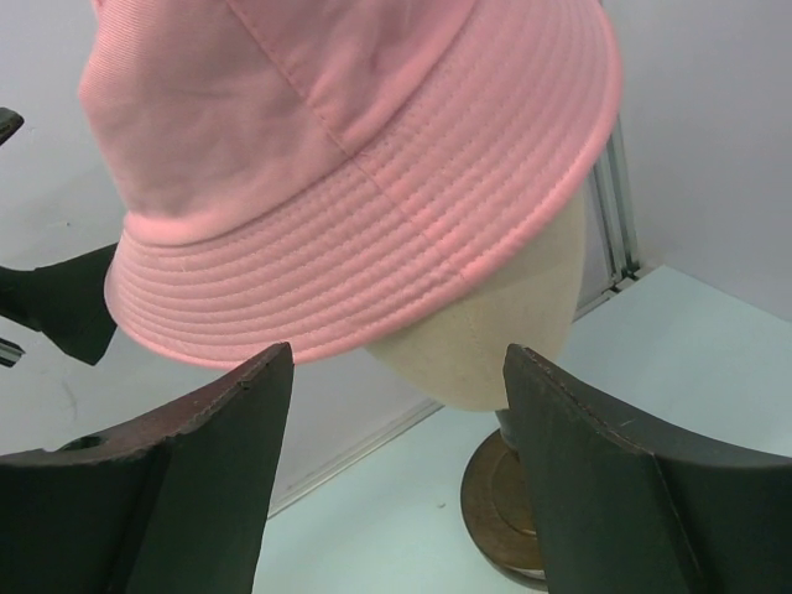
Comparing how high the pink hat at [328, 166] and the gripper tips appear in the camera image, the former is higher.
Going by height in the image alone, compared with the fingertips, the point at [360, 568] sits lower.
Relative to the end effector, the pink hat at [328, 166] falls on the left.
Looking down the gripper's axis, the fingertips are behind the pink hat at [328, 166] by 51mm.
